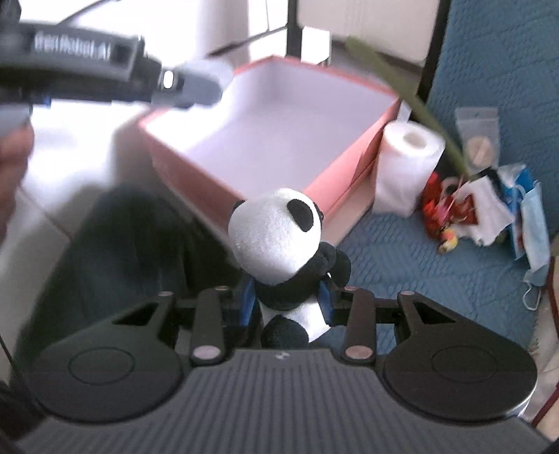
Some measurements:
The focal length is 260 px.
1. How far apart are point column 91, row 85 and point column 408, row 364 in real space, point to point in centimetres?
Around 14.4 centimeters
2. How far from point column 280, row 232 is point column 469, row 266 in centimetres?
Around 35.7 centimeters
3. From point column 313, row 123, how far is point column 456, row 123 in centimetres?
Around 28.1 centimeters
